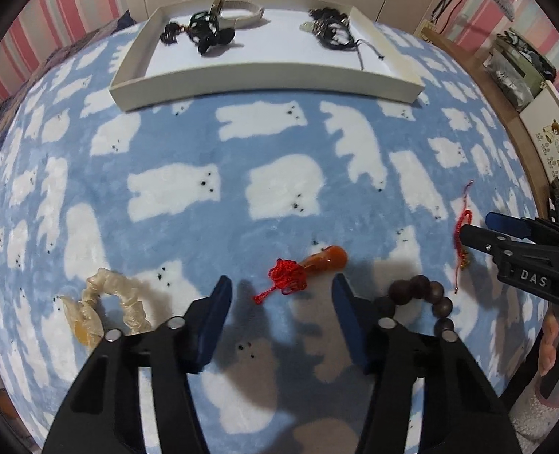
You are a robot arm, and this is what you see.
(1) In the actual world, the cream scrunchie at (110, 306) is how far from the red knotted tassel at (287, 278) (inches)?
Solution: About 5 inches.
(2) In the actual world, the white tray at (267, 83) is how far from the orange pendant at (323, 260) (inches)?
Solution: About 6 inches.
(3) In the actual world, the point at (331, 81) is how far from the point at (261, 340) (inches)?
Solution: About 9 inches.
